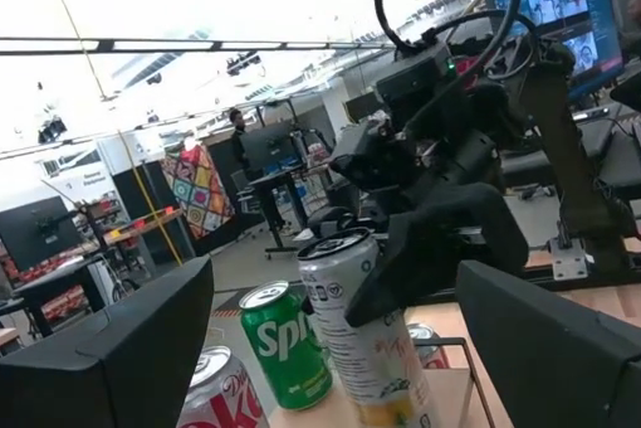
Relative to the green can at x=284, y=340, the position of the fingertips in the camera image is higher.
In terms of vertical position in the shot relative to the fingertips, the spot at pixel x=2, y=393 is further down.
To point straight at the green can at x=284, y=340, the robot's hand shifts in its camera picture down.
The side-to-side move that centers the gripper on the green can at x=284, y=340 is 25 mm to the left.
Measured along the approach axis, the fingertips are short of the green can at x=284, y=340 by 228 mm.
